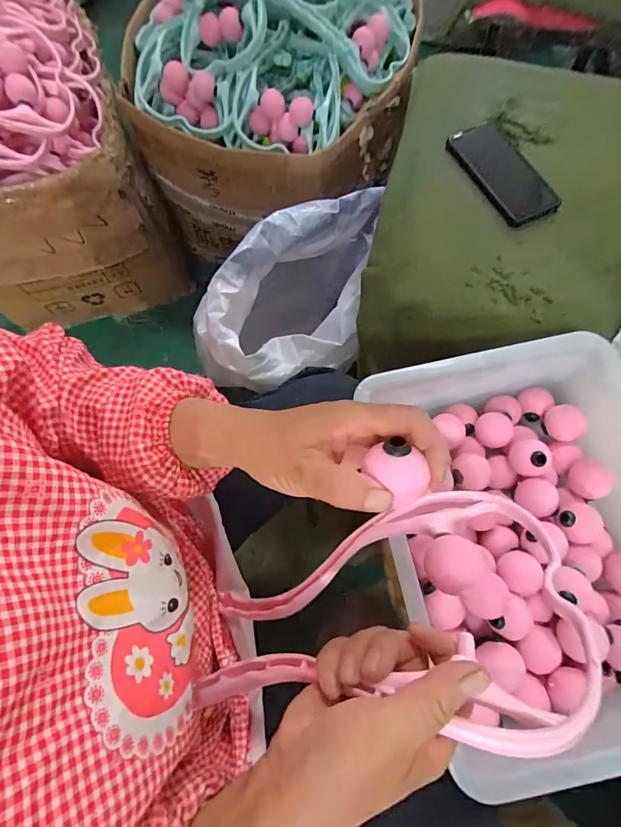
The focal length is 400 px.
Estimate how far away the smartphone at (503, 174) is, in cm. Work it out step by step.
Opposite edges: (465, 129), (540, 219)
True span across the line of sight ≈ 15.5 cm
Span in the image = √((540 - 465)² + (219 - 129)²) = 117 px
Depth = focal length × true span / span in the image = 400 × 15.5 / 117 = 53.0 cm
